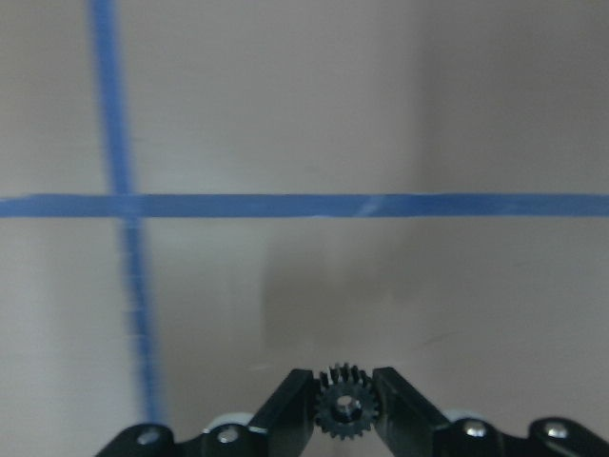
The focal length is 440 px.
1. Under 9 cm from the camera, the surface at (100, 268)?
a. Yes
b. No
b.
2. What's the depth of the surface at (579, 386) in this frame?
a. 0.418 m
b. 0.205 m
b.
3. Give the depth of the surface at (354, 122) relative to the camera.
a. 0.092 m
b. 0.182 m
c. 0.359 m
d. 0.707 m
b.
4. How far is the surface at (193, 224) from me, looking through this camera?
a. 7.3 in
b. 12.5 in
a.
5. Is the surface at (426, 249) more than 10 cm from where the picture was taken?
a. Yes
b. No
a.
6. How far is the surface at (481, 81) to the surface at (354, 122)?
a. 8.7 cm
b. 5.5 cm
b.
